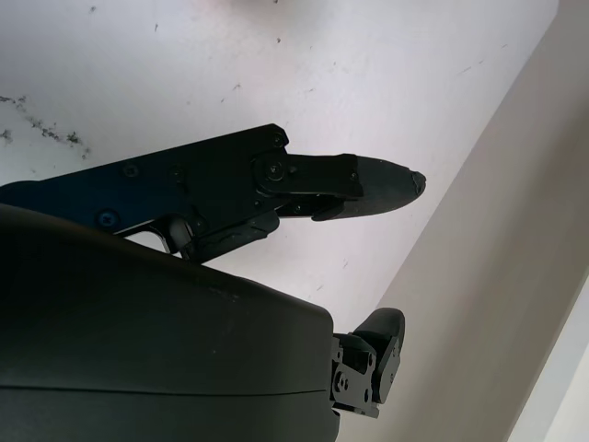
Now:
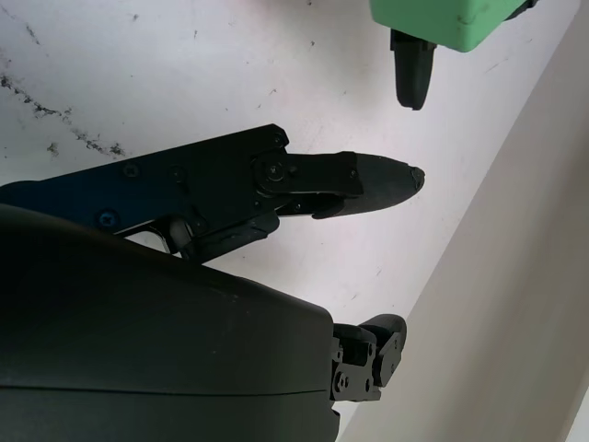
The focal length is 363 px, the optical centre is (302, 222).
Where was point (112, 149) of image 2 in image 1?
[69, 138]
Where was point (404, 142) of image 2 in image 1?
[373, 139]
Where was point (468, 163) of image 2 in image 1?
[440, 162]
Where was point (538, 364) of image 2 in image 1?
[496, 356]
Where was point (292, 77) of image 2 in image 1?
[257, 73]
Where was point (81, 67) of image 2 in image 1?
[36, 56]
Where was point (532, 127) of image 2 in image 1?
[504, 129]
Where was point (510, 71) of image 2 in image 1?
[484, 74]
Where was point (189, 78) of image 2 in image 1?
[150, 71]
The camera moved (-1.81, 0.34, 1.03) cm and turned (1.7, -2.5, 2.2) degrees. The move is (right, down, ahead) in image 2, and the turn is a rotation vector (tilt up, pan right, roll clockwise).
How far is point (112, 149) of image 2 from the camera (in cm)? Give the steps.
Same point in image 1: (69, 138)
Lens distortion: small
Corrected for the turn = (69, 138) rotated by (-1.7, 2.5, -2.2) degrees = (89, 160)
Disparity in x = 89 - 112 = -23 px
Pixels from centre = 89 - 302 = -213 px
Depth = (focal length * move right - pixels from centre * move ahead) / disparity = (363 * (-1.81) - (-213) * 1.03) / (-23) = (-657.03 - (-219.39)) / (-23) = -437.64 / (-23) = 19.0 cm
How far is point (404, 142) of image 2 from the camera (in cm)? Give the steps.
Same point in image 1: (373, 139)
Lens distortion: small
Corrected for the turn = (373, 139) rotated by (-1.7, 2.5, -2.2) degrees = (386, 147)
Disparity in x = 386 - 404 = -18 px
Pixels from centre = 386 - 302 = 84 px
Depth = (focal length * move right - pixels from centre * move ahead) / disparity = (363 * (-1.81) - 84 * 1.03) / (-18) = (-657.03 - 86.52) / (-18) = -743.55 / (-18) = 41.3 cm
